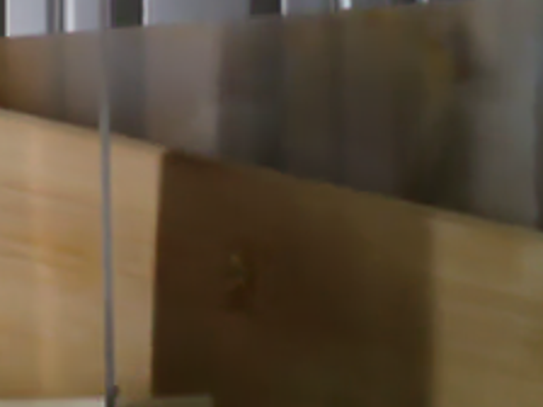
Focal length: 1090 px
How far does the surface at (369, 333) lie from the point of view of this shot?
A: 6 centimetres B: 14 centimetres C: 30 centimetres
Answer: C: 30 centimetres
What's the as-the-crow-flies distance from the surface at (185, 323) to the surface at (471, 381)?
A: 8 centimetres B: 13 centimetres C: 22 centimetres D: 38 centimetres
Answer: A: 8 centimetres
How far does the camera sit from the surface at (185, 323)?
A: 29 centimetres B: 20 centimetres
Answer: A: 29 centimetres
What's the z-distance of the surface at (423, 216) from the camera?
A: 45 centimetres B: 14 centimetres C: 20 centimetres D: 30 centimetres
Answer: D: 30 centimetres
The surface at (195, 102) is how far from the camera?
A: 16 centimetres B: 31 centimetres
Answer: B: 31 centimetres
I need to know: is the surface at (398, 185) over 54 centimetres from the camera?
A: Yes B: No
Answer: B: No
